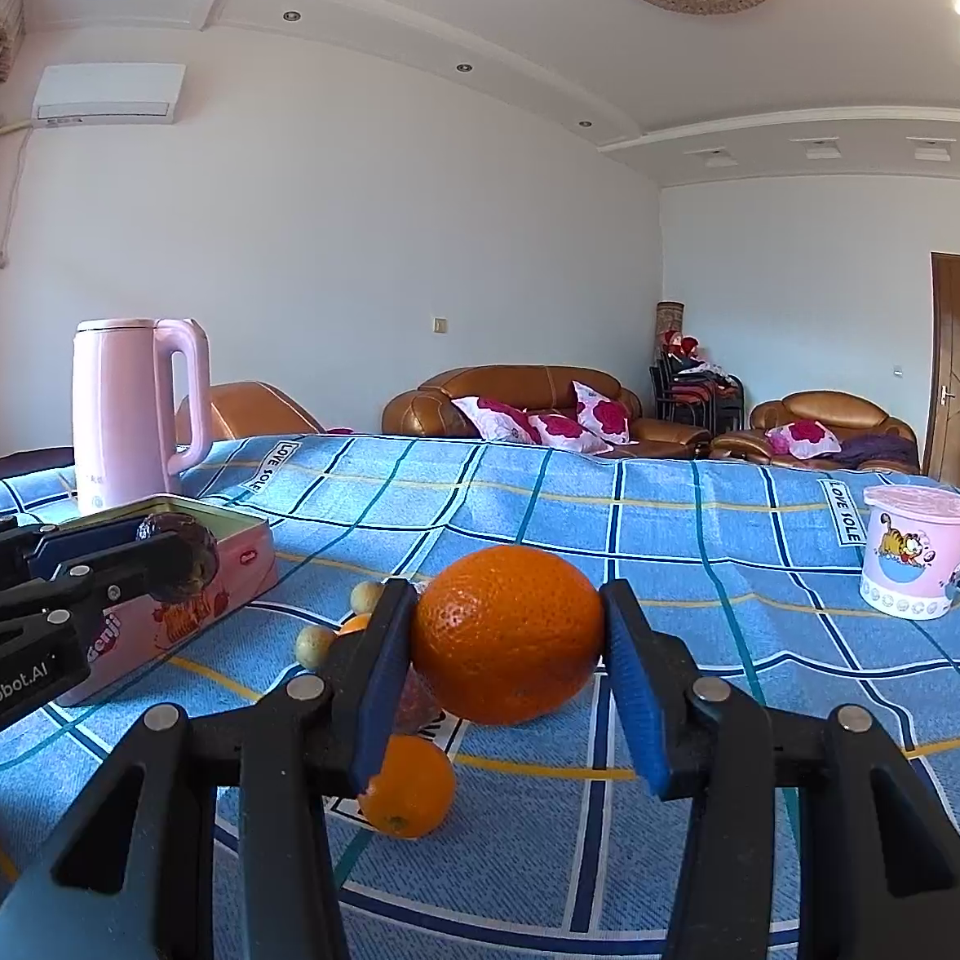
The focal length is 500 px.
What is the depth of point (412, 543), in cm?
40.5
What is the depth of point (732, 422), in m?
3.91
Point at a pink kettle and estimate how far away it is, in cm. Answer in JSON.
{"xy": [123, 405], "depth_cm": 42.0}
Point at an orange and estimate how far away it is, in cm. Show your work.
Pixel: (508, 622)
Edges: (412, 634), (603, 634)
Size in the image = 603 - 412 = 191 px
Actual size: about 4.1 cm
Distance from the camera = focal length * actual size / size in the image = 500 * 4.1 / 191 = 10.7 cm
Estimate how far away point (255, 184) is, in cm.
204.4
